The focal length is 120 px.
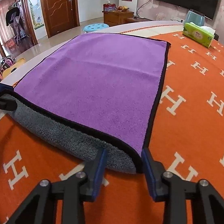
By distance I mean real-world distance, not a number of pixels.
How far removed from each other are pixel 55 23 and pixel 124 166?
3.515 metres

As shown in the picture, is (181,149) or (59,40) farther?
(59,40)

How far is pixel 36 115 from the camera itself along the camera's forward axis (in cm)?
14.7

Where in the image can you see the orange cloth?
(204, 105)

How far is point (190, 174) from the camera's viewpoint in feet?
0.385

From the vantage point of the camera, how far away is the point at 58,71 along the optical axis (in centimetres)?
22.8

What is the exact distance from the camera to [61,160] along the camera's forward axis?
13.5 cm

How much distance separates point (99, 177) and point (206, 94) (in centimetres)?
24.3

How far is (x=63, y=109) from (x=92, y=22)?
11.929 ft

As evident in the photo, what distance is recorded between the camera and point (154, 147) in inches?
5.60

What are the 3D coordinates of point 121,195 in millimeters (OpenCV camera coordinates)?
(9, 90, 112)

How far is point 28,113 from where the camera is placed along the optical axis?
5.95 inches

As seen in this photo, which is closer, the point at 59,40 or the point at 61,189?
the point at 61,189

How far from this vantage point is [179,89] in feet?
0.654

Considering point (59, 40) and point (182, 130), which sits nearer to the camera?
point (182, 130)

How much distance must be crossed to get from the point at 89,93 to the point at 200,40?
509mm

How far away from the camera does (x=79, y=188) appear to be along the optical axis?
66mm

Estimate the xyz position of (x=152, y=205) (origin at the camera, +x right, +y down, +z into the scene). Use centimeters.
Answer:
(4.3, 10.3, 10.2)
